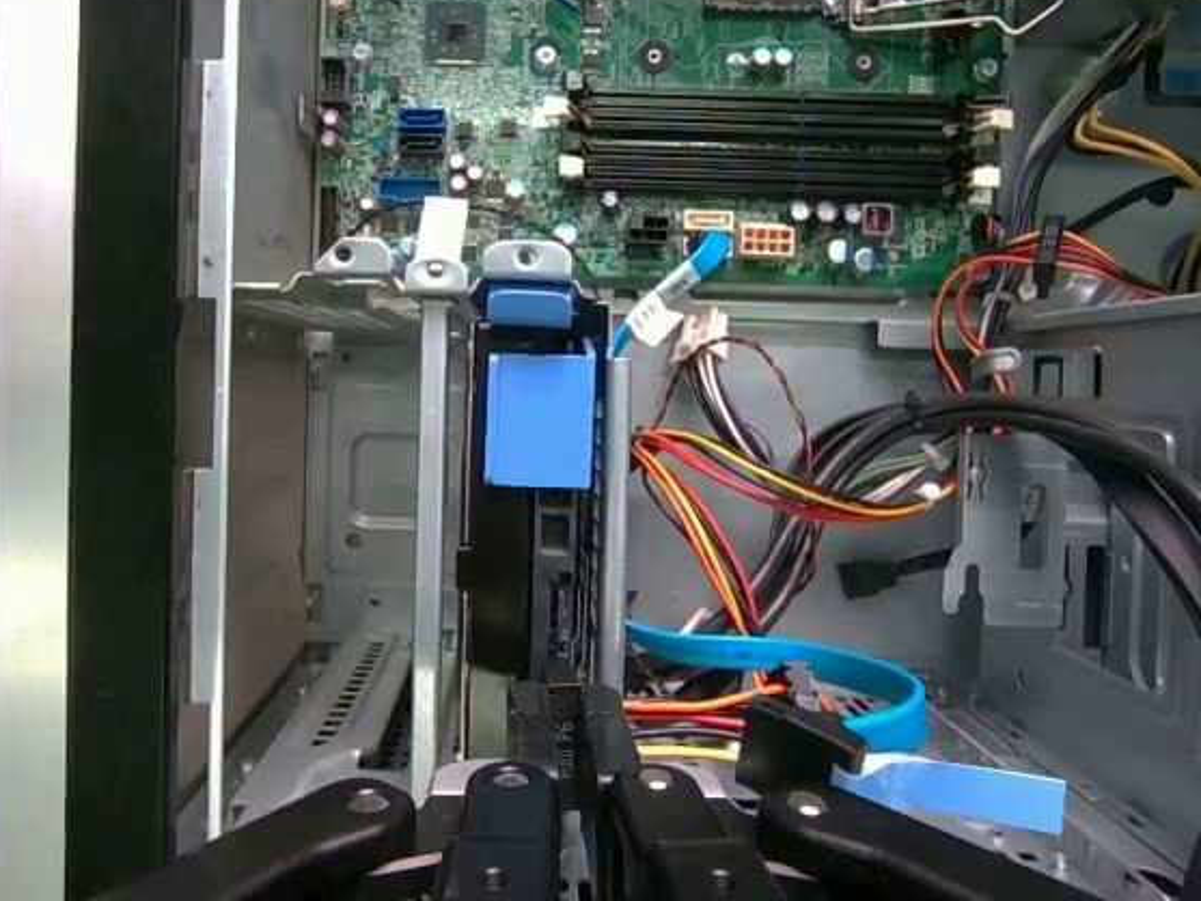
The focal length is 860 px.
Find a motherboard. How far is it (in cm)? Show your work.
Pixel: (609, 54)
Opposite edges: (323, 70), (1000, 80)
Size in the image = √((1000 - 323)² + (80 - 70)²) = 677 px
Physical size ≈ 24.7 cm
Depth = focal length · physical size / size in the image = 860 · 24.7 / 677 = 31.4 cm
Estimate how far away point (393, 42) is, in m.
0.313
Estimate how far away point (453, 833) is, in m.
0.106
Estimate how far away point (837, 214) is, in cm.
30.7
